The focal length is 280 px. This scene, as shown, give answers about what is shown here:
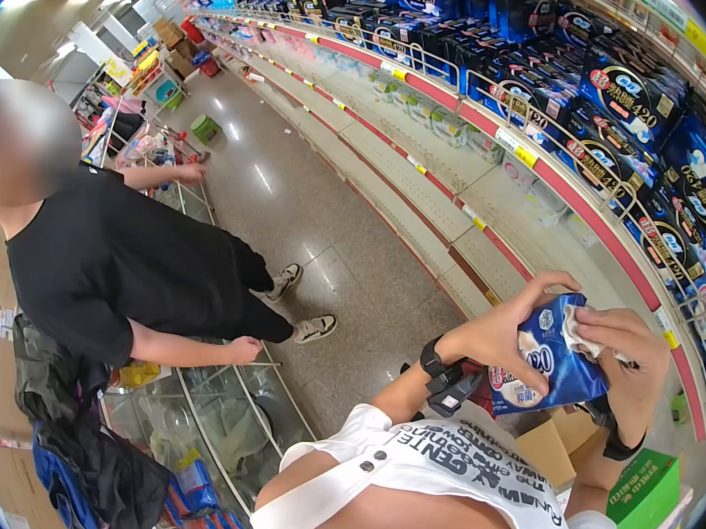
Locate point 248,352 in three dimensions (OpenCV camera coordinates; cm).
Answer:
(-29.9, 25.4, 75.0)

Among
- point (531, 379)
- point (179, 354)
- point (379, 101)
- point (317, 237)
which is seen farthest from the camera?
point (317, 237)

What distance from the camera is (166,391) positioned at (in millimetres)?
1062

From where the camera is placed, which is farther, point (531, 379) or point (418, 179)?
point (418, 179)

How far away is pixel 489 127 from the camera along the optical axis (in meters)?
0.377

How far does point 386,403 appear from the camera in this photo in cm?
34.2

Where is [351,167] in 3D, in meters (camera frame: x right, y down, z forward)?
(-0.005, -0.548, 1.546)

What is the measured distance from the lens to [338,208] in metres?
1.773

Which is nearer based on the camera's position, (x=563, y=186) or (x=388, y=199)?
(x=563, y=186)

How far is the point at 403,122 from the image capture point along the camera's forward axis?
0.798 meters

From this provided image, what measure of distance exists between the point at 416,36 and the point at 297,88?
4.704ft

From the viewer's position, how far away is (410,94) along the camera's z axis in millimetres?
730

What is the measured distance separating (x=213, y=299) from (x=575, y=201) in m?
0.794

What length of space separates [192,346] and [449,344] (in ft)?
2.027

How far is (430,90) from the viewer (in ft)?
1.433

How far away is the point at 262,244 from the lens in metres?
1.766

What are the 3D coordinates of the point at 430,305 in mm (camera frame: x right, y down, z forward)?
(395, 210, 1393)

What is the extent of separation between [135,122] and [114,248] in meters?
2.227

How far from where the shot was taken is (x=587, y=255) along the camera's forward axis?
533mm

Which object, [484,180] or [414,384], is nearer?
[414,384]

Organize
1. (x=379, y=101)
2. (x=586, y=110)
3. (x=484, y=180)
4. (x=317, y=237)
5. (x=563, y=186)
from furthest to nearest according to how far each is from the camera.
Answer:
1. (x=317, y=237)
2. (x=379, y=101)
3. (x=484, y=180)
4. (x=563, y=186)
5. (x=586, y=110)

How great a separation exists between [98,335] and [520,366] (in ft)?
2.337

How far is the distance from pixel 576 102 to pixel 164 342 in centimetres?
88.3
